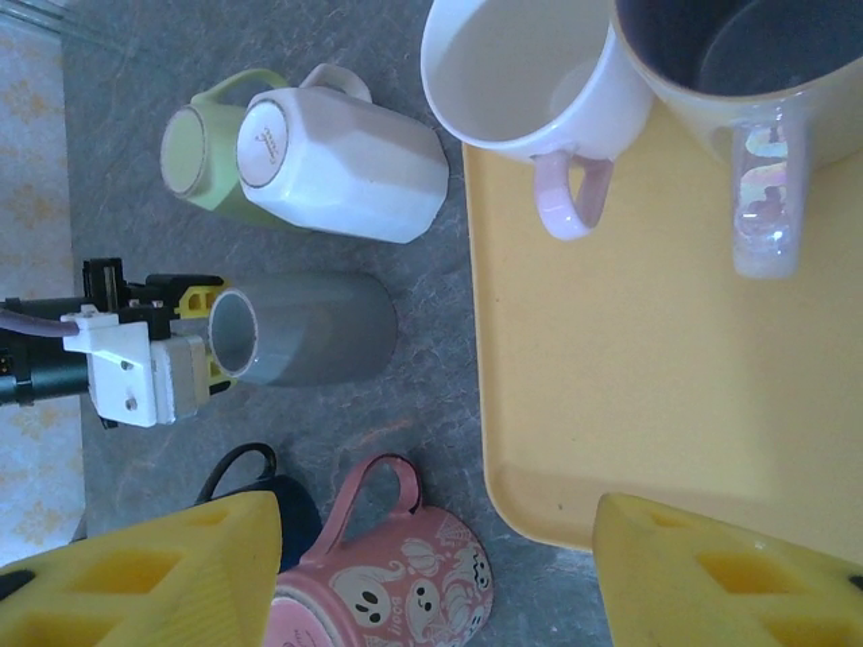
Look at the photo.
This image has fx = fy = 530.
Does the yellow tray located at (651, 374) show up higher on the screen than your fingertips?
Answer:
Yes.
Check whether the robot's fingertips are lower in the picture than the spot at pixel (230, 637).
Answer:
No.
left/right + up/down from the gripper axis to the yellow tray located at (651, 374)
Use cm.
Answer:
Right: 10.8 cm and down: 6.8 cm.
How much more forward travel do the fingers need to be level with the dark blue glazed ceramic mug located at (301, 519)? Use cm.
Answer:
23.3 cm.
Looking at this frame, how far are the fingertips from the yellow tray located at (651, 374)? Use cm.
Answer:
20.3 cm.
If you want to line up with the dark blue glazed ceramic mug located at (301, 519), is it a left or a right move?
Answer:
Left.
